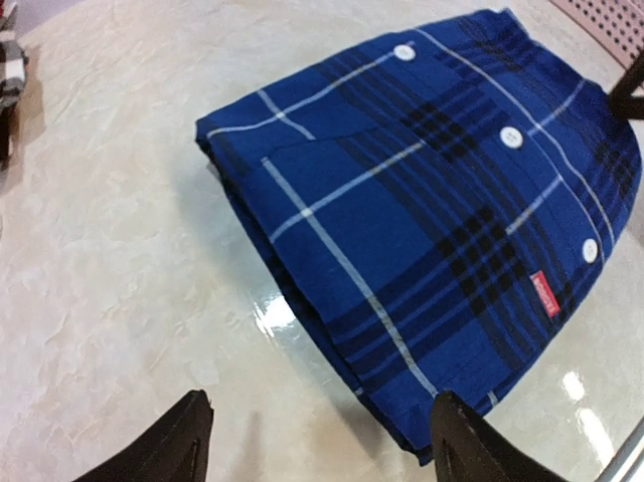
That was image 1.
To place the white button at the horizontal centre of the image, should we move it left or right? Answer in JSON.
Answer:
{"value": "left"}
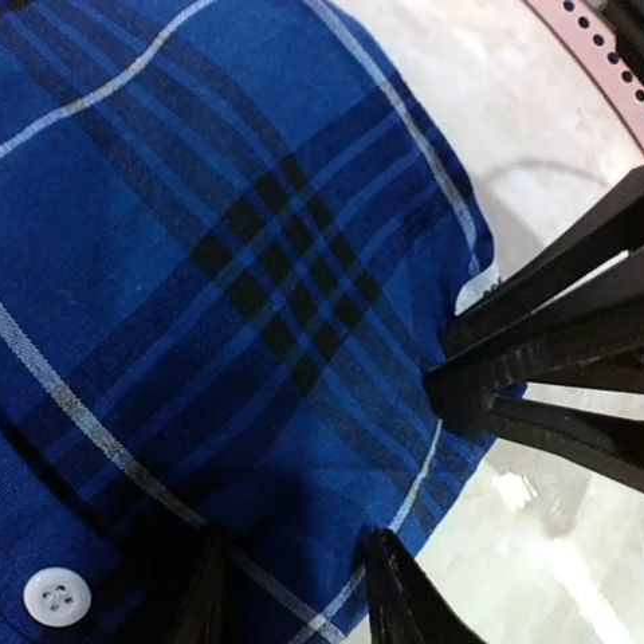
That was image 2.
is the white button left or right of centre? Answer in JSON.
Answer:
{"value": "left"}
